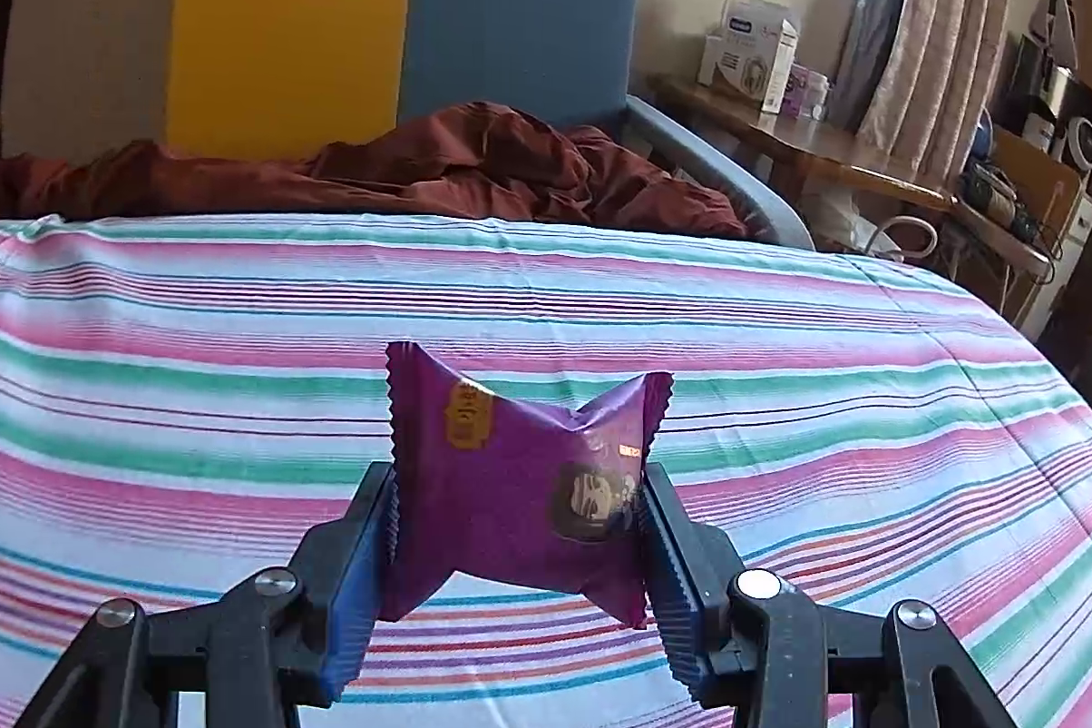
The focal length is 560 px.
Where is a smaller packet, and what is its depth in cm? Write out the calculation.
Location: (508, 489)
Edges: (396, 481), (638, 488)
Apparent size = sqrt((638 - 396)^2 + (488 - 481)^2) = 242 px
True size ≈ 4.6 cm
Distance = focal length * true size / apparent size = 560 * 4.6 / 242 = 10.6 cm
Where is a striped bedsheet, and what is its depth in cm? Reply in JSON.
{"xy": [85, 416], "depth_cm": 17.1}
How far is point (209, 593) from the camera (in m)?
0.133
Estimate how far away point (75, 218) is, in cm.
30.9
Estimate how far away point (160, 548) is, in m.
0.139
